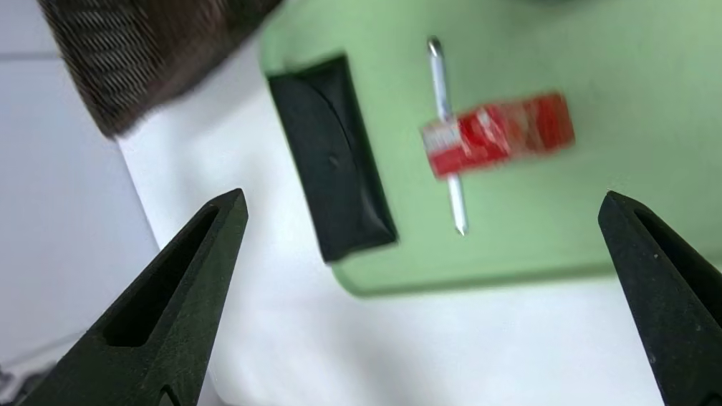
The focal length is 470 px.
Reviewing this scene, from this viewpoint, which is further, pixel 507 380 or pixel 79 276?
pixel 79 276

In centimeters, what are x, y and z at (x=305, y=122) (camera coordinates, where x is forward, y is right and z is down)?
(38.7, -4.5, -6.6)

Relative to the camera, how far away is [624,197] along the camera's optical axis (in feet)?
0.366

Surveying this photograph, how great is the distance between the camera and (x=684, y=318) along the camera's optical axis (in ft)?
0.256

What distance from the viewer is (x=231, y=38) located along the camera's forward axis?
396 mm

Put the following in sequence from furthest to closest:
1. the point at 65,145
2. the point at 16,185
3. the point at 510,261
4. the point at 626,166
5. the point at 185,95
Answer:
1. the point at 65,145
2. the point at 16,185
3. the point at 185,95
4. the point at 510,261
5. the point at 626,166

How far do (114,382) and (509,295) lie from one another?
313 mm

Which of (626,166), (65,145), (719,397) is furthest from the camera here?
(65,145)

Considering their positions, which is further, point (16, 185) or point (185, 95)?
point (16, 185)

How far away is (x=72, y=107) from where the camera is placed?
73.6cm

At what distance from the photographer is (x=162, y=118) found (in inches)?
24.99

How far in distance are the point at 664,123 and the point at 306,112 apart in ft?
0.828

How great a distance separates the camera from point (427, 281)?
0.388 meters

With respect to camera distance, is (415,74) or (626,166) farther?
(415,74)

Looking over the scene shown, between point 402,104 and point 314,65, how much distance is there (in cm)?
8.4

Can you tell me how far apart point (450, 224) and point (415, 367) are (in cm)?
15.5

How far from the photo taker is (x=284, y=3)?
0.414m

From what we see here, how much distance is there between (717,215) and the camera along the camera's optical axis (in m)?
0.239

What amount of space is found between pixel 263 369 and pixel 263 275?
6.09 inches

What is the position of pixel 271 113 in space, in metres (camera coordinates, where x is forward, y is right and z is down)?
(0.474, -0.089, -0.089)

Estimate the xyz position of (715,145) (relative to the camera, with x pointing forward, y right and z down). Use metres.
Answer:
(0.233, 0.184, -0.030)

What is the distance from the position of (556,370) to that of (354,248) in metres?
0.185

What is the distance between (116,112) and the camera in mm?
529
